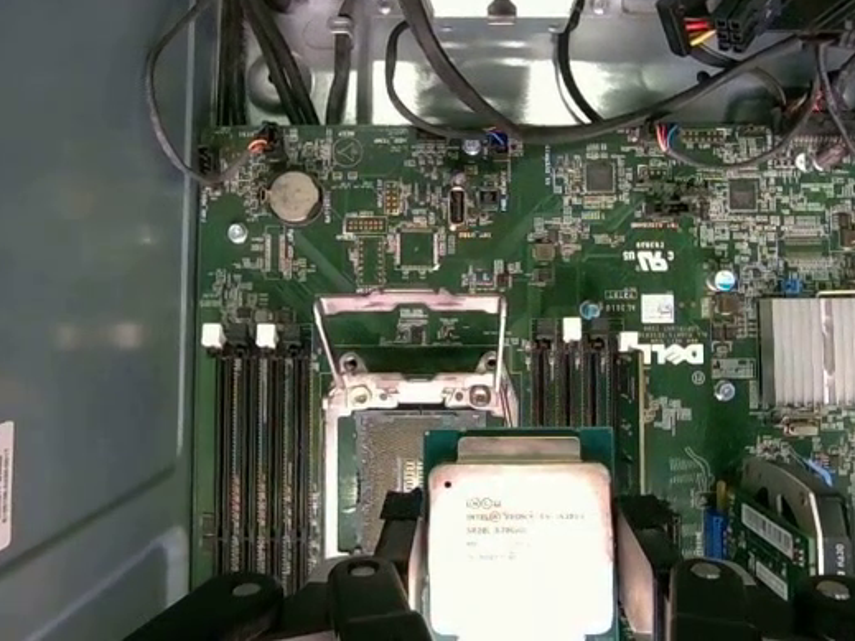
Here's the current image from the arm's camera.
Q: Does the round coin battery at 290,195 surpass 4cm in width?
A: No.
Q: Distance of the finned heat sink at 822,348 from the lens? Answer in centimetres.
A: Roughly 25cm.
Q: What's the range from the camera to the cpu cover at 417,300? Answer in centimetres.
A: About 26cm from the camera.
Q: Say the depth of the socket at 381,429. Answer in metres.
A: About 0.25m.
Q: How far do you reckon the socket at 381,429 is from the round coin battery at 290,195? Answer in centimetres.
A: Looks like 10cm.
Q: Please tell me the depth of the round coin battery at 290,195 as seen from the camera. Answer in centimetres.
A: About 26cm from the camera.
